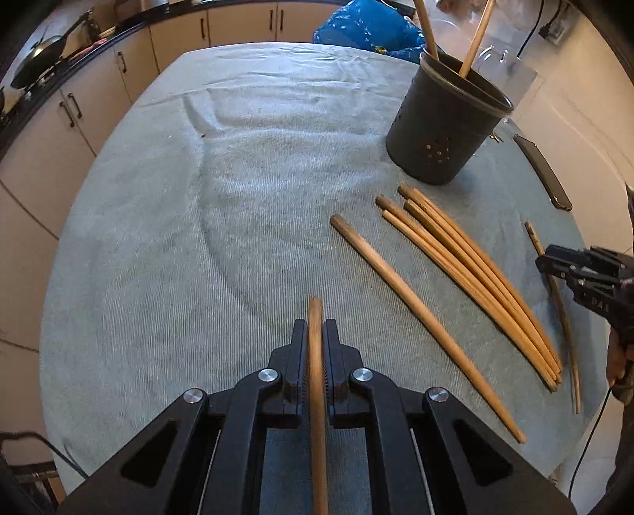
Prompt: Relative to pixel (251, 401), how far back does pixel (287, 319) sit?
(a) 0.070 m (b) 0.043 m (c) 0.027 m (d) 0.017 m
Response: (a) 0.070 m

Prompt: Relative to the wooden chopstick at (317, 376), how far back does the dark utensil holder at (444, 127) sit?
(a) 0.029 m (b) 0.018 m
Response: (a) 0.029 m

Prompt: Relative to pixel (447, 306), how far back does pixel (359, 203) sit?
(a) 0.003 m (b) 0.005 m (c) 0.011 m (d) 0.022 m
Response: (d) 0.022 m

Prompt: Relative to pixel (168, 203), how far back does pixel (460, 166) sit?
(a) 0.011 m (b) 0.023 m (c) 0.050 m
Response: (b) 0.023 m

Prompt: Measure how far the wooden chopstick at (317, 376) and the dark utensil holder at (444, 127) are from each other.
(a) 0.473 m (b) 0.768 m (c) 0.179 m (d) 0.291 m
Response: (c) 0.179 m

